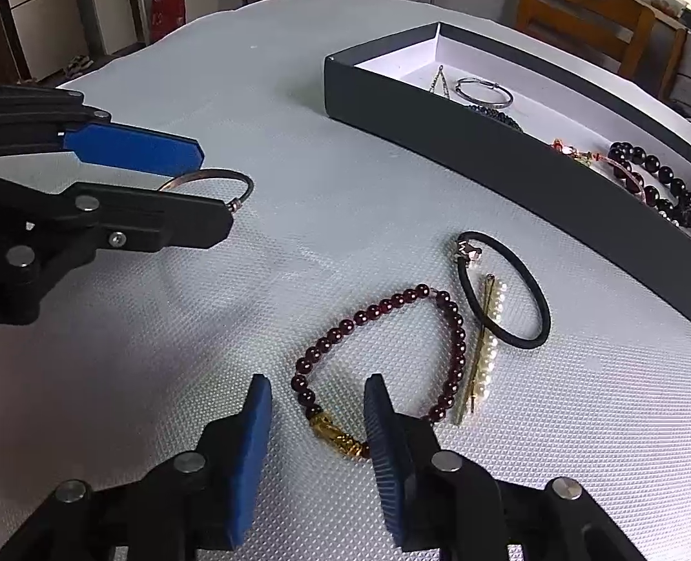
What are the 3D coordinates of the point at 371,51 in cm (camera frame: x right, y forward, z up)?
(2.0, 24.1, 15.7)

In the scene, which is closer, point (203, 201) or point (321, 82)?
point (203, 201)

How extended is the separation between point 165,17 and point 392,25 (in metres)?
2.008

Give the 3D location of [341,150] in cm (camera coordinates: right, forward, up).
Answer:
(-0.1, 21.8, 7.4)

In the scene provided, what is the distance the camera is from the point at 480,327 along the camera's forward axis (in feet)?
0.485

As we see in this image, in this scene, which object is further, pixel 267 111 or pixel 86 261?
pixel 267 111

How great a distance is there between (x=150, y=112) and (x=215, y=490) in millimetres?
274

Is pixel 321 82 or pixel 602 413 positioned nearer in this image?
pixel 602 413

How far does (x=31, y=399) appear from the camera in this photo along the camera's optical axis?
0.371 feet

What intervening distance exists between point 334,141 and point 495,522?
0.693 ft

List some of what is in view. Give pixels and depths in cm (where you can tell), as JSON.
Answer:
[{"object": "pearl hair pin", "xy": [483, 349], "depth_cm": 13.9}, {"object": "black hair tie", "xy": [504, 288]}, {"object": "dark red bead bracelet", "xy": [383, 347]}]

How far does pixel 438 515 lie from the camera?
0.199ft

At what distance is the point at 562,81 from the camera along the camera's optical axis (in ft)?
0.876

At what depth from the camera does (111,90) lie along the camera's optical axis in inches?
11.07

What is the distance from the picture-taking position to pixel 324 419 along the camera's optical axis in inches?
4.77

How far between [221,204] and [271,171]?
8.9 cm

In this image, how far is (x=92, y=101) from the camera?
0.890 ft

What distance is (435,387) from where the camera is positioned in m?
0.132
